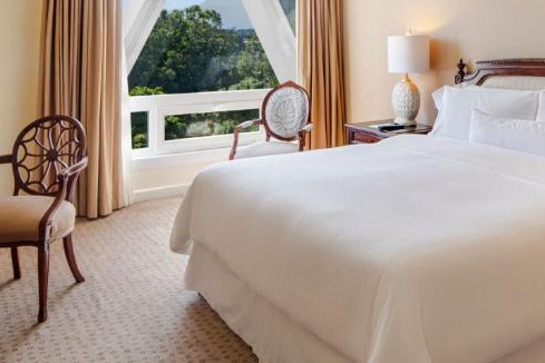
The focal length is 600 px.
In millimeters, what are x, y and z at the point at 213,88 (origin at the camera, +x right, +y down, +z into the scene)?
(-590, -959, 6142)

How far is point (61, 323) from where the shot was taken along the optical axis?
3.42 metres

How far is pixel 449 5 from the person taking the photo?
4822 mm

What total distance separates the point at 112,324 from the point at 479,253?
2101 mm

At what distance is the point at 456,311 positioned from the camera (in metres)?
2.01

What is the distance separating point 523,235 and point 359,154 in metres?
1.61

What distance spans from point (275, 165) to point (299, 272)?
3.75 feet

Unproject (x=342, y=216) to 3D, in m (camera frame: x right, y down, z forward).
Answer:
(0.30, 0.14, 2.51)

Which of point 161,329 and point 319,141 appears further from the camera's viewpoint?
point 319,141

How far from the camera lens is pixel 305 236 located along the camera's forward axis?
2.46m

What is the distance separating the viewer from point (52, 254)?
4.53 m

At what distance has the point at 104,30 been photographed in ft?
16.9

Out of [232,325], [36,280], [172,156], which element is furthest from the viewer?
[172,156]

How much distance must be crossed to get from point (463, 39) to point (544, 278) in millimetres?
3007

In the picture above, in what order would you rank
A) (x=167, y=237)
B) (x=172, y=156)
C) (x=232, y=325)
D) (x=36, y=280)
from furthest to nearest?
(x=172, y=156)
(x=167, y=237)
(x=36, y=280)
(x=232, y=325)

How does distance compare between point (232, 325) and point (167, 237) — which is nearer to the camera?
point (232, 325)

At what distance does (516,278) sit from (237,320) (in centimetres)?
150

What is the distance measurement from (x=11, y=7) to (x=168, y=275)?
2640 millimetres

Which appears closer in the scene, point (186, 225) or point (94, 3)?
point (186, 225)

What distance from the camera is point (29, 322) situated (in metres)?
3.44

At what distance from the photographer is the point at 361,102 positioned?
613 centimetres

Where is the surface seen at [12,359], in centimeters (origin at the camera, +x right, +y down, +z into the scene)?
(-124, 85, 306)

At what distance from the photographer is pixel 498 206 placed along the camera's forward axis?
253 cm
